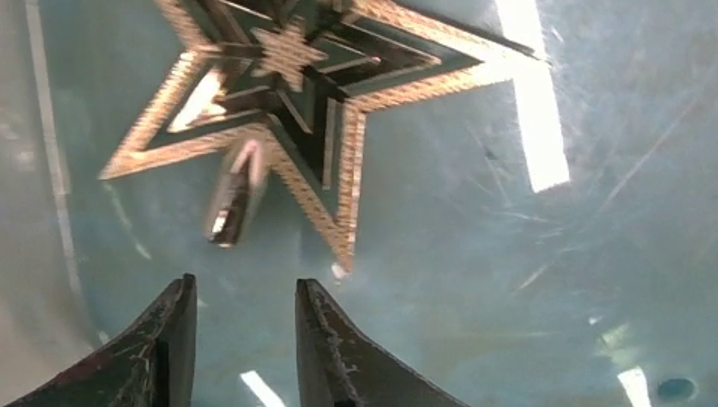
Along the camera's viewing axis, the surface at (232, 368) is 17.6 cm out.
The distance between the lens and the surface at (163, 33) is 13.3 cm.
The depth of the surface at (124, 92) is 13.9 cm.
From the viewpoint of this photo, the surface at (532, 376) is 17.7 cm away.
The distance between the lens and the surface at (622, 401) is 18.0 cm.
Relative to the camera, the surface at (670, 403) sits at a depth of 18.0 cm.
The surface at (69, 311) sits 16.7 cm from the camera.
